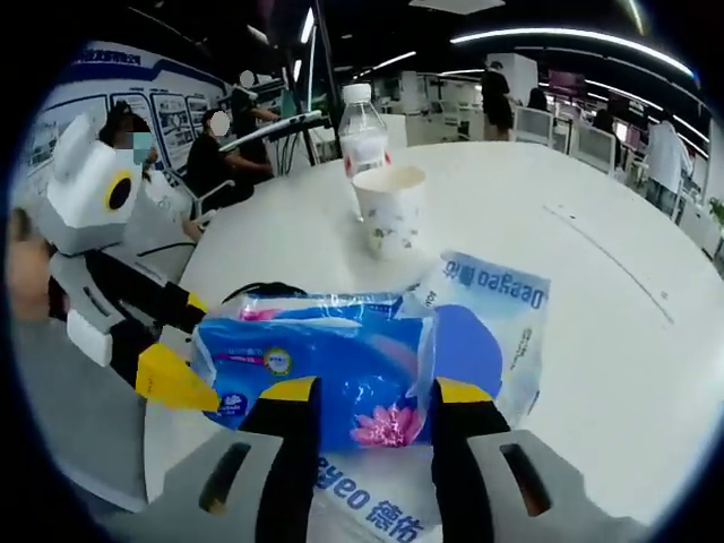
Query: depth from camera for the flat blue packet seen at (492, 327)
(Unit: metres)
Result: It's roughly 0.153 metres from the lens.
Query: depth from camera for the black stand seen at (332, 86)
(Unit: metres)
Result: It's roughly 0.532 metres from the lens.
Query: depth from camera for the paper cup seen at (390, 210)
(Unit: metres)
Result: It's roughly 0.199 metres from the lens.
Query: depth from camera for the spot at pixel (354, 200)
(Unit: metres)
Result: It's roughly 0.365 metres from the lens.
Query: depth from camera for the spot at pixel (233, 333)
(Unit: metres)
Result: It's roughly 0.119 metres from the lens.
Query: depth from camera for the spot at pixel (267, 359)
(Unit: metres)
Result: It's roughly 0.120 metres from the lens.
